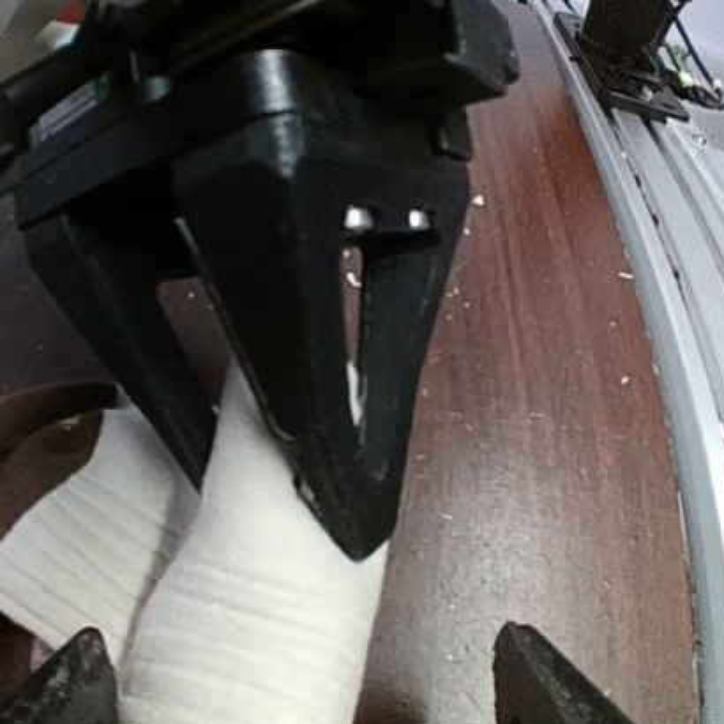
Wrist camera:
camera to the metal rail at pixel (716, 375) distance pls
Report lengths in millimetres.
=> 180
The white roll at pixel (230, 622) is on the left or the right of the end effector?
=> left
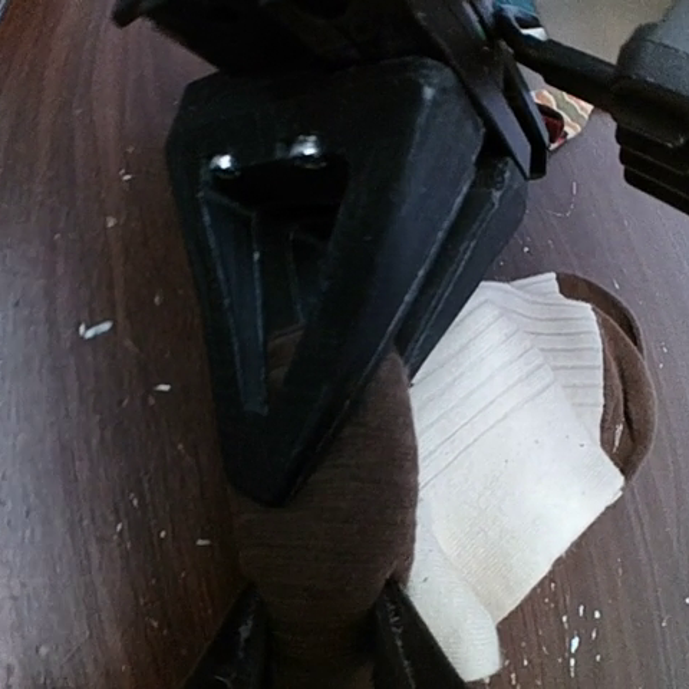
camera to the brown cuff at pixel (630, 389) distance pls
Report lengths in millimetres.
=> 168
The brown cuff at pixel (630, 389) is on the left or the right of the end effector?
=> right
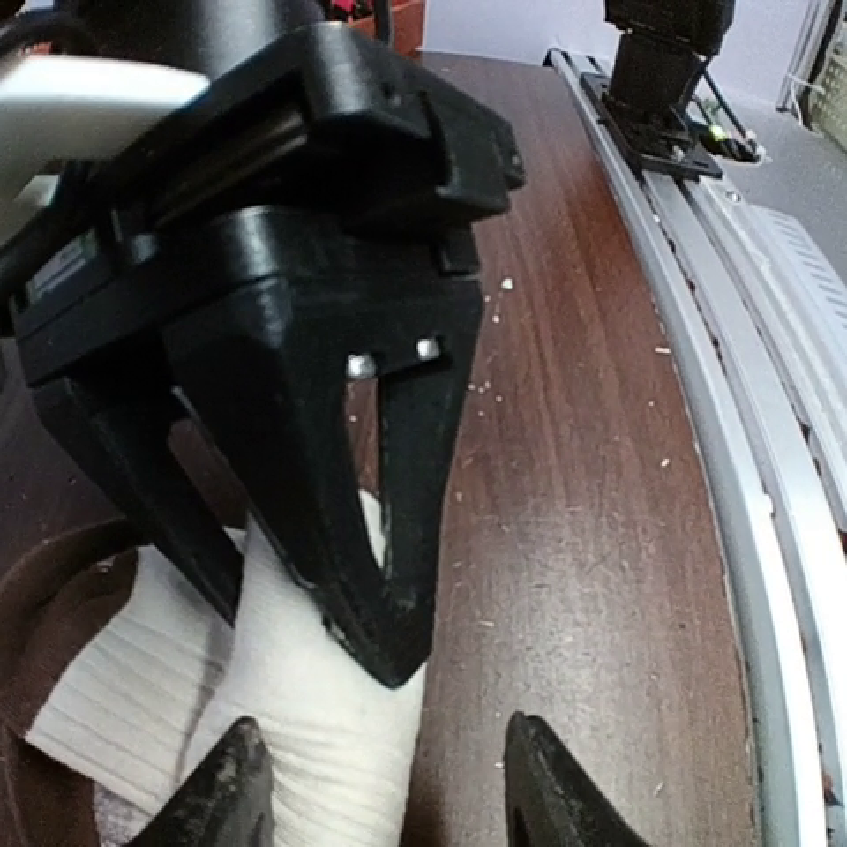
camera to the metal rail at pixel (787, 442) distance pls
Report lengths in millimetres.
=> 185
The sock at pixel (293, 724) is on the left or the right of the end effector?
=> left
